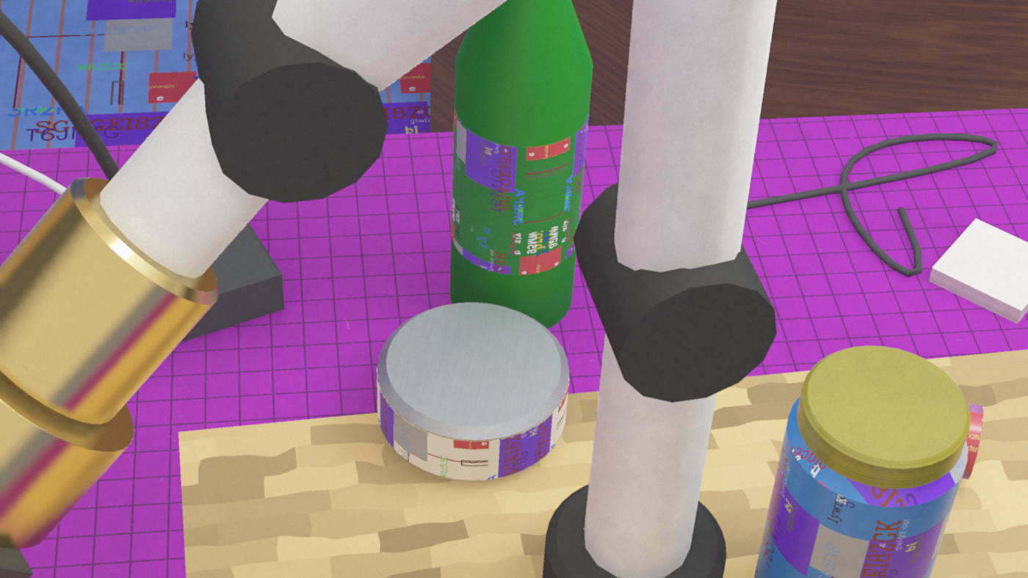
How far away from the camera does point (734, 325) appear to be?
1.987 feet

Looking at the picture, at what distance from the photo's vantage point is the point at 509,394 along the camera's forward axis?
2.558 feet

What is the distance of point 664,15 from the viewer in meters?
0.532

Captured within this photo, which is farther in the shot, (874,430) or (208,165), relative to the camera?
(874,430)

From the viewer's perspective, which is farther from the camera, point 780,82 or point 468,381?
point 780,82

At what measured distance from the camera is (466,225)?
2.698 ft

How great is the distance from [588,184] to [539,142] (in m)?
0.167

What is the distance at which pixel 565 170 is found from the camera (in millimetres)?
797

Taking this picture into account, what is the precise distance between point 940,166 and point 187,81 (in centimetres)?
161.7

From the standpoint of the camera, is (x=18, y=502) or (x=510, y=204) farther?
(x=510, y=204)

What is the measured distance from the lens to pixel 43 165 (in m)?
0.934

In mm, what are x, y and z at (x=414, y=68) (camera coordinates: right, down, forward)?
(-136, -302, 2460)

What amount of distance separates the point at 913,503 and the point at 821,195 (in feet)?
1.028

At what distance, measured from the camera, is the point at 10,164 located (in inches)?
32.54

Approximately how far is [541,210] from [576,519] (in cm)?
14.9

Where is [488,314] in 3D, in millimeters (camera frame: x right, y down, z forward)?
(-11, 11, 816)

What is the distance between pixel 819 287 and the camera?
89.1 centimetres
